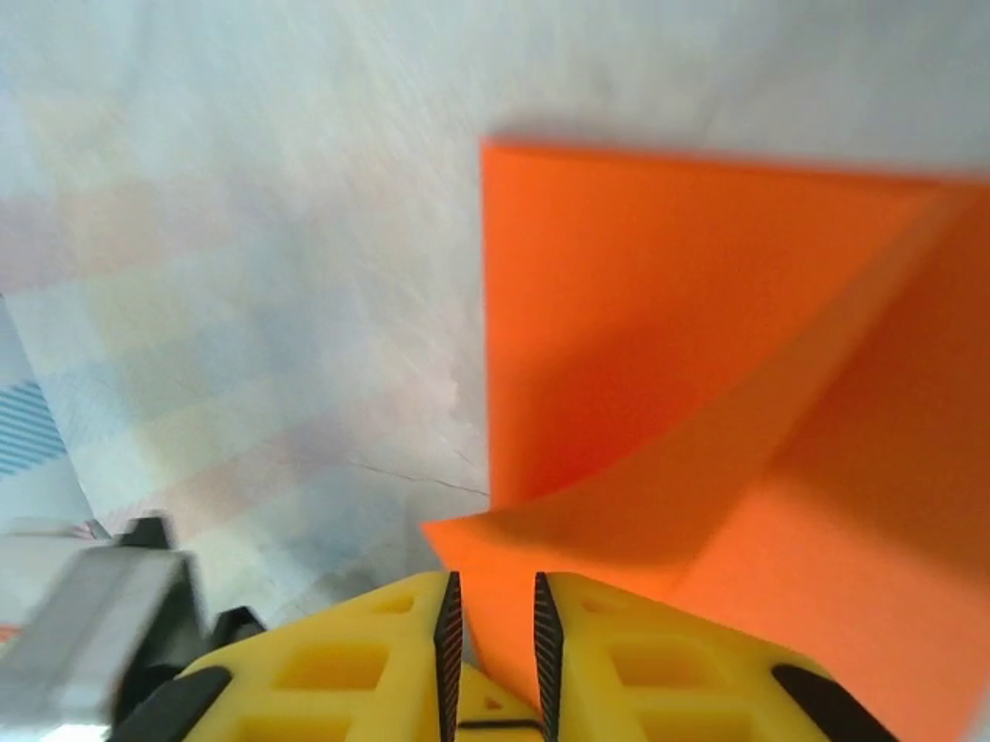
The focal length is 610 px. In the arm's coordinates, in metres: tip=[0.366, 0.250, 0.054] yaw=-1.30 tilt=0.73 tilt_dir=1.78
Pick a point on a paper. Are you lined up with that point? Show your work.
Paper: at (696, 342)
Going straight down, the gripper lands at: (620, 497)
Gap right in the image ≈ 0.011 m
Gap up in the image ≈ 0.034 m
Image right, in the arm's axes = (cos(yaw), sin(yaw)) = (cos(-1.30), sin(-1.30)) = (0.267, -0.964)
Image up, in the arm's axes = (-sin(yaw), cos(yaw)) = (0.964, 0.267)
Move = gap right × image right + gap up × image up = 0.011 × (0.267, -0.964) + 0.034 × (0.964, 0.267) = (0.036, -0.002) m
Goal = tip + move = (0.366, 0.250) + (0.036, -0.002) = (0.402, 0.248) m
Distance to move = √(0.036² + (-0.002)²) = 0.036 m
Lined up (within 0.02 m)? 0.036 ≥ 0.02, so no
